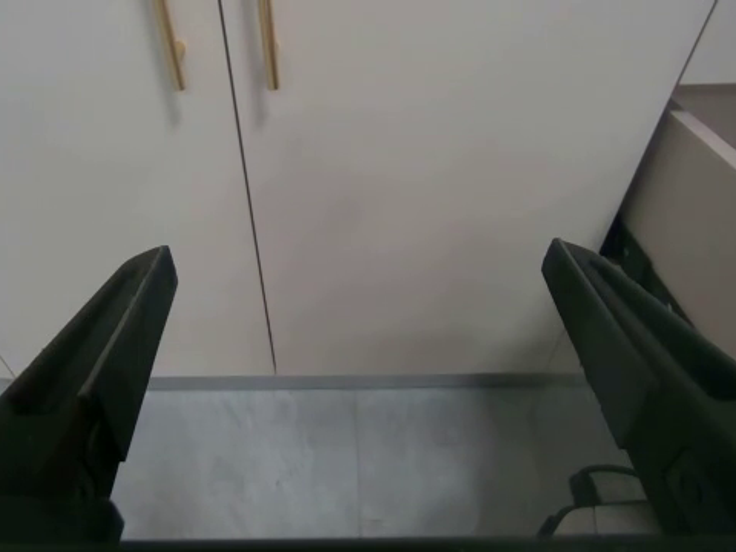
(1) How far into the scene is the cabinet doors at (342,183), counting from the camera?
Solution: 20.9 in.
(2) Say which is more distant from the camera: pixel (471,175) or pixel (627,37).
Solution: Pixel (471,175).
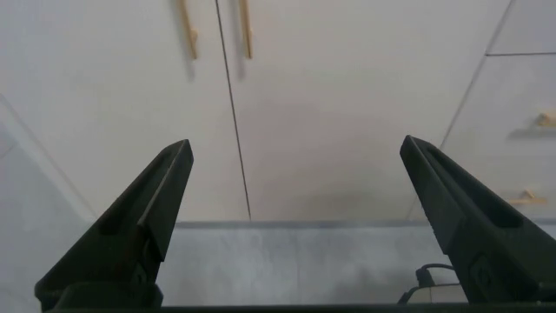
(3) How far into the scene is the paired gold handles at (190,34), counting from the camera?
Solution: 15.7 in.
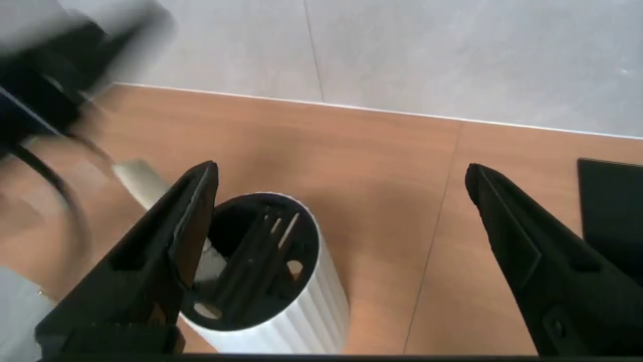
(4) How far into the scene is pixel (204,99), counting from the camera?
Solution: 38.0 in.
